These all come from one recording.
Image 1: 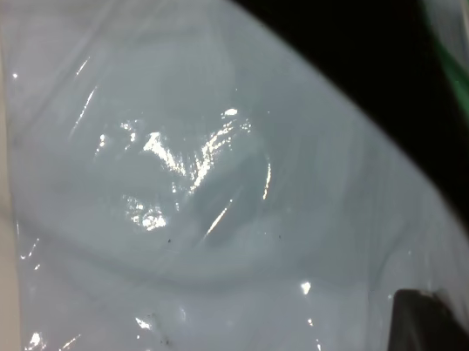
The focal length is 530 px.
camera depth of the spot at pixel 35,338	21.9 centimeters
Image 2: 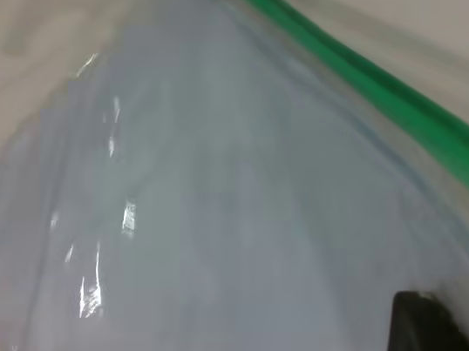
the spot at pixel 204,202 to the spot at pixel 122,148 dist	6.1 centimeters
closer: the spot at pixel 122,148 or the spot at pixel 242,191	The spot at pixel 242,191
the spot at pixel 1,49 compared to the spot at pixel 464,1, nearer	The spot at pixel 464,1
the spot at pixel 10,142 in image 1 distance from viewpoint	25.4 centimeters
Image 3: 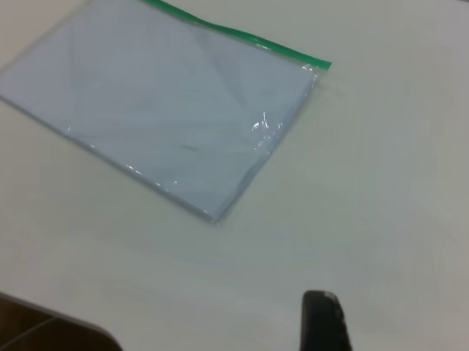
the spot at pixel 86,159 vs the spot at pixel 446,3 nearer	The spot at pixel 86,159
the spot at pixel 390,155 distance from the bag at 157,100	26.0 centimeters
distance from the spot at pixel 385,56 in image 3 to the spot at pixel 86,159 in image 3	37.1 centimeters
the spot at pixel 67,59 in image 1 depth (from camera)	26.5 centimeters
